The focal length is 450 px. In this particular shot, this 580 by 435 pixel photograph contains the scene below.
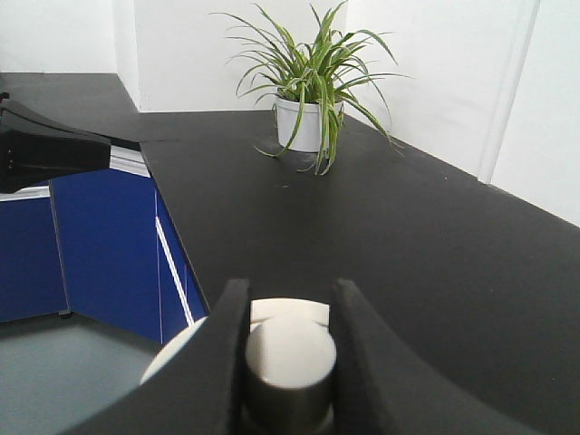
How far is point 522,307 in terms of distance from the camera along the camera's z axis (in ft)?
2.058

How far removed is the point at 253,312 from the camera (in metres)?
0.140

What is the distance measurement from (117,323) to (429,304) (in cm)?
122.4

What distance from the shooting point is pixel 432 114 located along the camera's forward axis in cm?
122.0

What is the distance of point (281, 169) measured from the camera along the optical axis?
40.76 inches

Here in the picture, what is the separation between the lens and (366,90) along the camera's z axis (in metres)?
1.480

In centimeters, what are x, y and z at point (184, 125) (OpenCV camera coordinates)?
(-30.7, -22.9, 130.0)

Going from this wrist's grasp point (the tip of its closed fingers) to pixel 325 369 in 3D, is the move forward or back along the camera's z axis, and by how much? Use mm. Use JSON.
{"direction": "back", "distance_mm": 17}

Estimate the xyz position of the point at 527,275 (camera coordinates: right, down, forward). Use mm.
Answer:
(374, 112, 708)

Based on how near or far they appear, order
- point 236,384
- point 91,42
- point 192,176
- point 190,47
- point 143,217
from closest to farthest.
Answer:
point 236,384, point 192,176, point 143,217, point 190,47, point 91,42

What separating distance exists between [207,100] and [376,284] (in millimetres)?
1009

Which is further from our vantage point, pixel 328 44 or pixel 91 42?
pixel 91 42

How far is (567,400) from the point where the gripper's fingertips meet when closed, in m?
0.500

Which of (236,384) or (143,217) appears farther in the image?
(143,217)

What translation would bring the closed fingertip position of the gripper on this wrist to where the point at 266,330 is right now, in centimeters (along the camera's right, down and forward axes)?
(-0.6, 0.1, -1.0)

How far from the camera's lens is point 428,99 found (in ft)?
4.027

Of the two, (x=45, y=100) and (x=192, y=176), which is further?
(x=45, y=100)

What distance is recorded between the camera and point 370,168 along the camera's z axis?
109.9cm

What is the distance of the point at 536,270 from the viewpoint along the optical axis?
72.2 centimetres

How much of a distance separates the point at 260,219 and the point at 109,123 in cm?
70.9

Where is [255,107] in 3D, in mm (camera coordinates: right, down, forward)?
(-120, -332, 1532)

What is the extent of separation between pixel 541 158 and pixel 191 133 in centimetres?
85.4

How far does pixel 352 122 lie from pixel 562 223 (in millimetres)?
739

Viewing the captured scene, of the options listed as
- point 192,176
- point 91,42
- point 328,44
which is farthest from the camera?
point 91,42

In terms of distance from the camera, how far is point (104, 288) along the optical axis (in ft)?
4.839

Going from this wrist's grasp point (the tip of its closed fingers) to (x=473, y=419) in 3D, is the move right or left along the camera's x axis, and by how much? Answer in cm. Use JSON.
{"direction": "right", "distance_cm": 2.5}

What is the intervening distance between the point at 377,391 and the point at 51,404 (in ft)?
5.213
